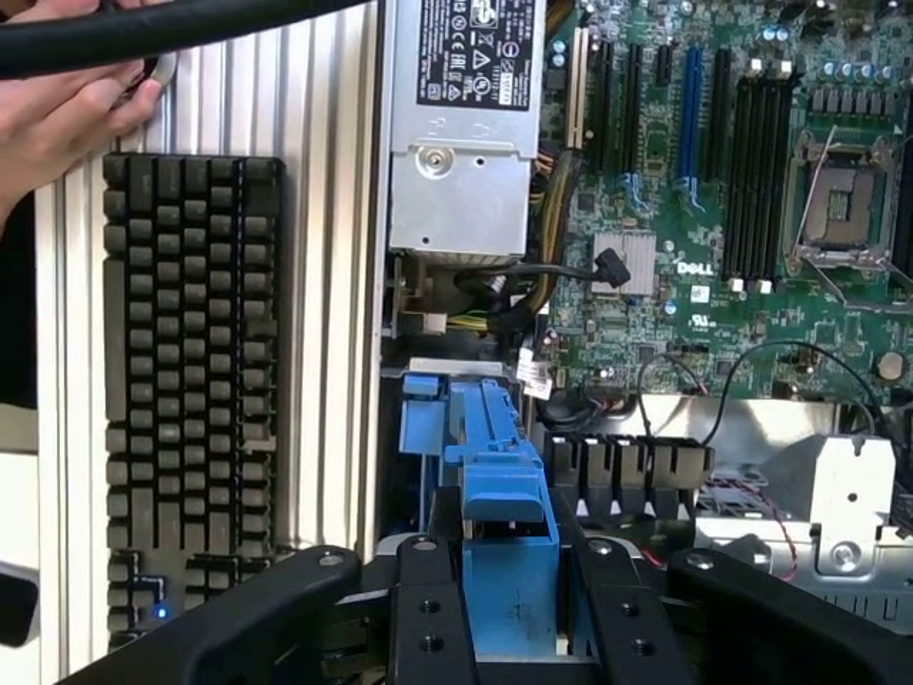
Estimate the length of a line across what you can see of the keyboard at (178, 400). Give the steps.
Actual size ≈ 12.1 cm
Opposite edges: (106, 400), (276, 400)
Size in the image = 276 - 106 = 170 px
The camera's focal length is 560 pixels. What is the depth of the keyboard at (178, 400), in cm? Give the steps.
Distance from the camera = focal length · actual size / size in the image = 560 · 12.1 / 170 = 39.9 cm
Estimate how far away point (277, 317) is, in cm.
40.7
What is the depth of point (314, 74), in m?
0.41
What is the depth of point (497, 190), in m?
0.26
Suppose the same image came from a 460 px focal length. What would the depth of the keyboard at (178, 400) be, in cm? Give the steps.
Distance from the camera = focal length · actual size / size in the image = 460 · 12.1 / 170 = 32.7 cm
